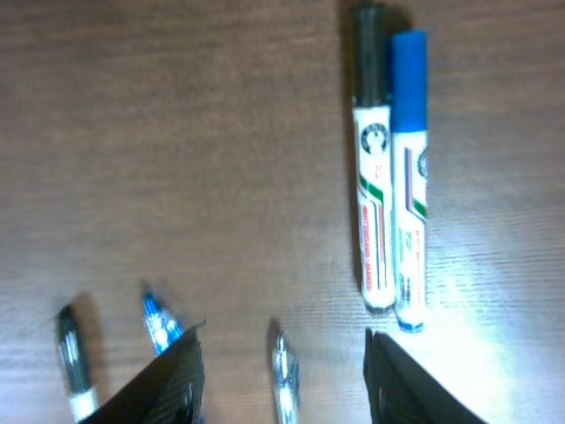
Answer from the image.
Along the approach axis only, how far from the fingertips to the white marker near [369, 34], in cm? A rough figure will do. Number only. 9
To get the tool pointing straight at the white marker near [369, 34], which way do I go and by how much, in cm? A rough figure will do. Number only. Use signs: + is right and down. (+3, -7)
